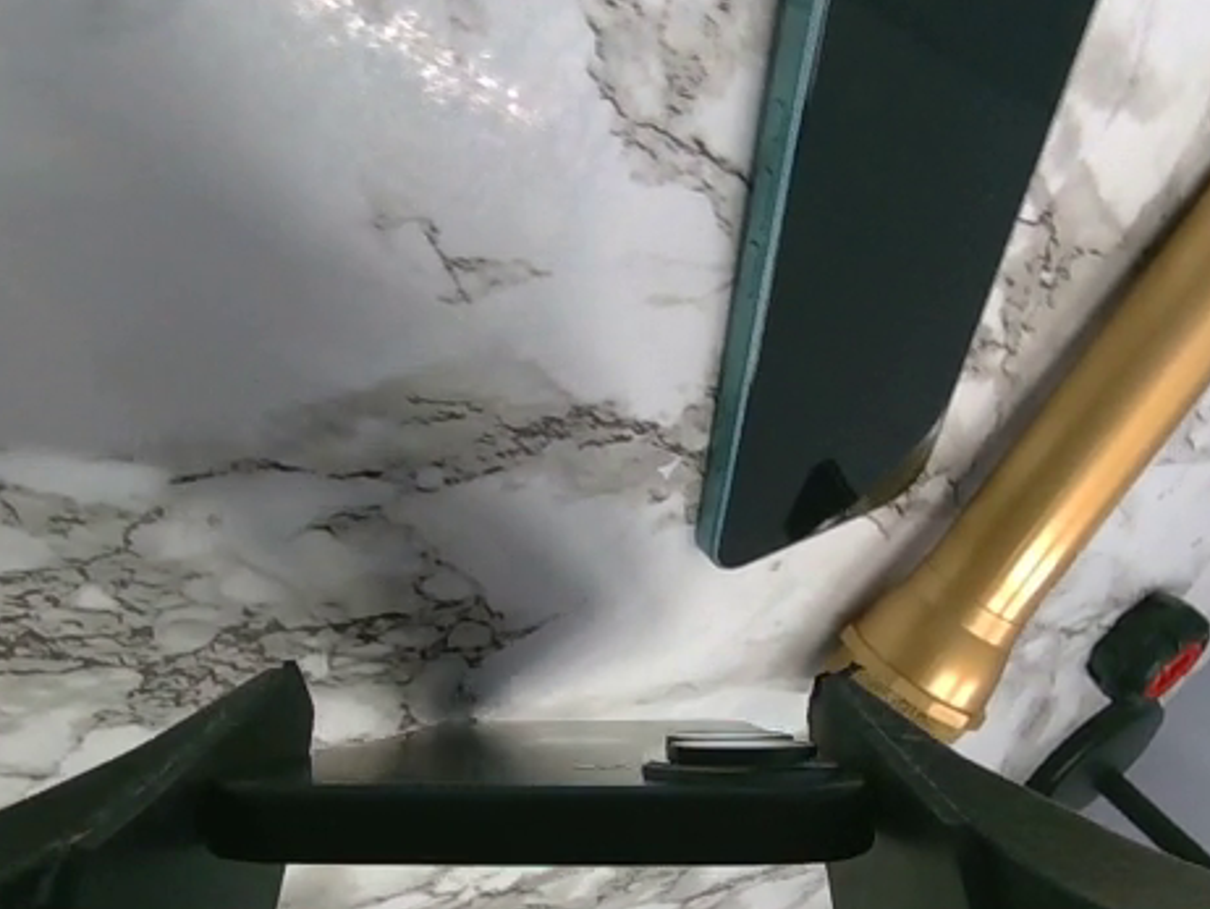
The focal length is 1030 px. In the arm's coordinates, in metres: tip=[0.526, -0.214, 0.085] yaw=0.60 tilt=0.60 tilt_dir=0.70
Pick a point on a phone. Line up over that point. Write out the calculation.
Phone: pixel (928, 37)
Spot straight below the gripper: (379, 470)
Offset right in the image ≈ 0.106 m
Offset up in the image ≈ 0.056 m
Image right, in the arm's axes = (cos(yaw), sin(yaw)) = (cos(0.60), sin(0.60)) = (0.825, 0.565)
Image up, in the arm's axes = (-sin(yaw), cos(yaw)) = (-0.565, 0.825)
Move = offset right * image right + offset up * image up = 0.106 * (0.825, 0.565) + 0.056 * (-0.565, 0.825) = (0.056, 0.106) m
New position = tip + move = (0.526, -0.214) + (0.056, 0.106) = (0.582, -0.108) m
Length of the move = sqrt(0.056^2 + 0.106^2) = 0.120 m
Lined up before the move (within 0.02 m)? 0.120 >= 0.02, so no
